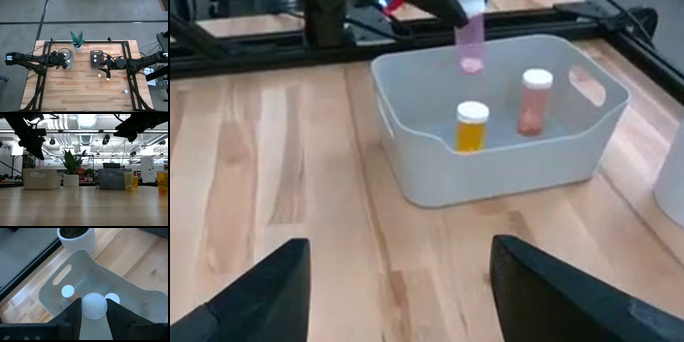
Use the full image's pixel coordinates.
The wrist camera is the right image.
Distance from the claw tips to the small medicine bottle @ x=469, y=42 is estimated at 342 mm.
